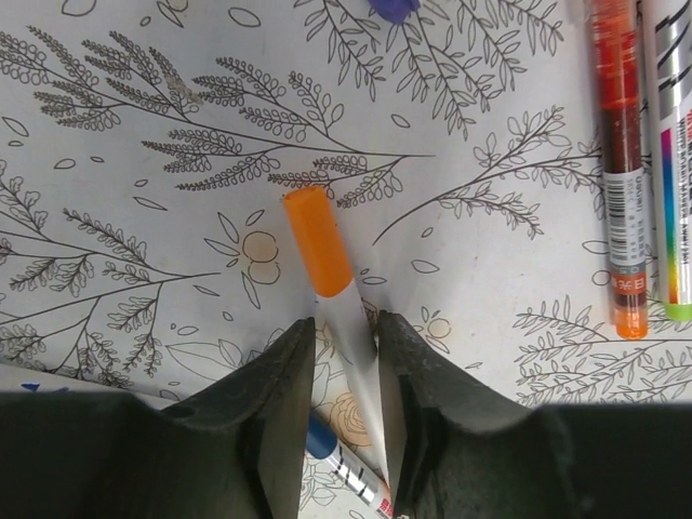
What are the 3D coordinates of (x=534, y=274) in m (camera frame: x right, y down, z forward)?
(0.060, 0.005, 0.147)

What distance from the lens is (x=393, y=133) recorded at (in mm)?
128

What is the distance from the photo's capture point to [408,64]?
4.79 inches

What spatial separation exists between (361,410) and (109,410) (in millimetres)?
137

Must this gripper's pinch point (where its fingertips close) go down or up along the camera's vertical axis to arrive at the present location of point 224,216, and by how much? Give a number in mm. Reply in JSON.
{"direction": "up", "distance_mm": 33}

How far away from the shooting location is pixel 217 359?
0.155m

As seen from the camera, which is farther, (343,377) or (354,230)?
(343,377)

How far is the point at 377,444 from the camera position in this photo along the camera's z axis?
17.1cm

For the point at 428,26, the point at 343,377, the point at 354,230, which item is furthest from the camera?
the point at 343,377

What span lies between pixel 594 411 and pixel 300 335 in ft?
0.291

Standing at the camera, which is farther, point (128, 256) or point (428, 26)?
point (128, 256)

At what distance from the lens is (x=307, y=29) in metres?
0.117

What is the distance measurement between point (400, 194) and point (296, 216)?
0.102 ft

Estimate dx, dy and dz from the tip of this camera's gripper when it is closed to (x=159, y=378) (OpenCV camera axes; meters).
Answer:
(-0.063, 0.020, 0.007)

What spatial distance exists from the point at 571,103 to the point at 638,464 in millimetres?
120

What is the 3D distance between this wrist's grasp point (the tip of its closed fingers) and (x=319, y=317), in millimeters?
9

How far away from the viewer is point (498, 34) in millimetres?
120

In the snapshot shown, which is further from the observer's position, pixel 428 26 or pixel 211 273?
pixel 211 273

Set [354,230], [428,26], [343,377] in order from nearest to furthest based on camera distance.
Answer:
1. [428,26]
2. [354,230]
3. [343,377]

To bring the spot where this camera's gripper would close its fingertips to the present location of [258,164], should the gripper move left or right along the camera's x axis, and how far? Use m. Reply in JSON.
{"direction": "left", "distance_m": 0.025}

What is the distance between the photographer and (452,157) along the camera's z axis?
0.432 ft

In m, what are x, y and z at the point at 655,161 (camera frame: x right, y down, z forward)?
(0.087, -0.028, 0.129)

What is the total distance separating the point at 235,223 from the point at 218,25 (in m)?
0.052

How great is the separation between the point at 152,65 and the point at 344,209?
0.062 metres

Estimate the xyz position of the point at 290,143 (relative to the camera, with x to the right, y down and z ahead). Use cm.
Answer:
(-1.5, -3.2, 12.8)

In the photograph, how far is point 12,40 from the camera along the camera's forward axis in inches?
4.55

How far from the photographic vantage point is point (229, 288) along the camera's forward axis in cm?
14.5
